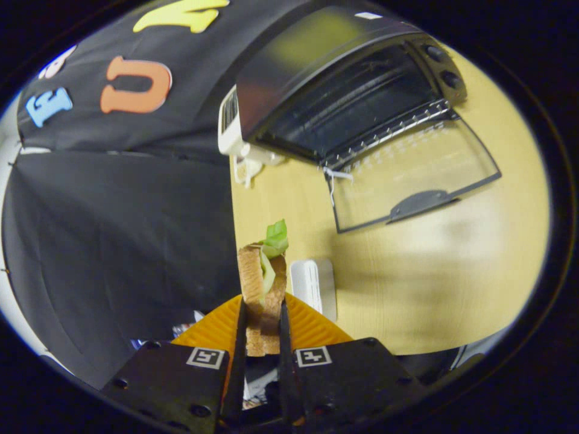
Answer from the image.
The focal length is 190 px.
am i right that the sandwich at (263, 283) is further from camera than the surface at (383, 125)
Yes or no? no
What is the distance between the camera and the surface at (273, 97), in mm? Use a full sentence. The surface at (273, 97) sits 203 mm from the camera.
Farther one, the surface at (184, 170) or the surface at (291, 180)? Use a full sentence. Of the two, the surface at (184, 170) and the surface at (291, 180), the farther is the surface at (184, 170).
More than 100 mm between the camera and the surface at (354, 312)? Yes or no? yes
What depth does the camera see the surface at (382, 204) at, in mm? Use a full sentence. By my estimate, the surface at (382, 204) is 301 mm from the camera.
Can you measure the surface at (382, 204) to the sandwich at (263, 283), in mm? Use a full sentence. The Euclidean distance from the surface at (382, 204) to the sandwich at (263, 283) measures 261 mm.
How far is the surface at (399, 337) from where the picture was taken, in mm? Use a full sentence. The camera's distance to the surface at (399, 337) comes out to 216 mm.
